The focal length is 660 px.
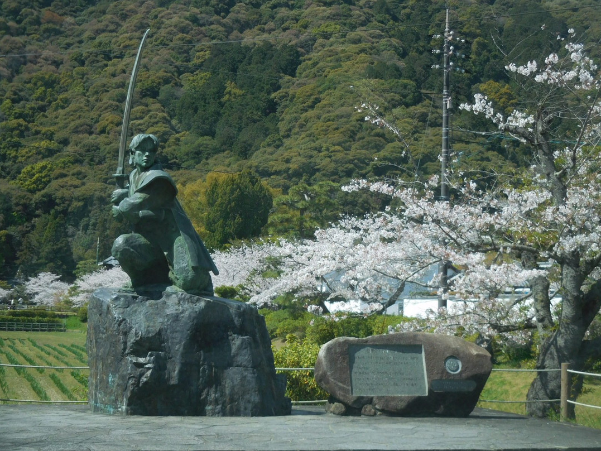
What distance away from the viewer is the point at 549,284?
1029 centimetres

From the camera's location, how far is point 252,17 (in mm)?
70248

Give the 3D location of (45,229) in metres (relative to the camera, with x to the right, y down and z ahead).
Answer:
(-18.25, 0.30, 47.55)

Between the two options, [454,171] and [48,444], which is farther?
[454,171]

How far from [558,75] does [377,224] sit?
3.94 metres

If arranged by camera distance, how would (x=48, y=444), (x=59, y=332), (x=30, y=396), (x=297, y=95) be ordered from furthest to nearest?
(x=297, y=95)
(x=59, y=332)
(x=30, y=396)
(x=48, y=444)

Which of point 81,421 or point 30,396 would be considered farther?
point 30,396

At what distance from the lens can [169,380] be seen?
265 inches

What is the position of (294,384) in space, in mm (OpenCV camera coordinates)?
(-93, 2421, 10102)

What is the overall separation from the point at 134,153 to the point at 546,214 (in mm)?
5642

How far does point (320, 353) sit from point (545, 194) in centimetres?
441

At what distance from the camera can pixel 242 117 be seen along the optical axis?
2109 inches

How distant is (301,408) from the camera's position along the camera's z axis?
8461mm

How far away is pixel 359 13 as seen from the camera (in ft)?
207

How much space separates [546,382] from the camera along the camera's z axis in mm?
9345

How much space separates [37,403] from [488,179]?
1689 cm

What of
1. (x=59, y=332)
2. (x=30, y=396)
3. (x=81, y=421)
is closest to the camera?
(x=81, y=421)

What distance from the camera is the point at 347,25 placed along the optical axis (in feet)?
205

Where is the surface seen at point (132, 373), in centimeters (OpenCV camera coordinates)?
(-169, 148, 669)

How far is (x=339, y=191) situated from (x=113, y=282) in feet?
44.4

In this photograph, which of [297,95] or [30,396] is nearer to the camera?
[30,396]

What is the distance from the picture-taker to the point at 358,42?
59.4 metres

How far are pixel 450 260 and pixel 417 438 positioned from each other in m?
4.61
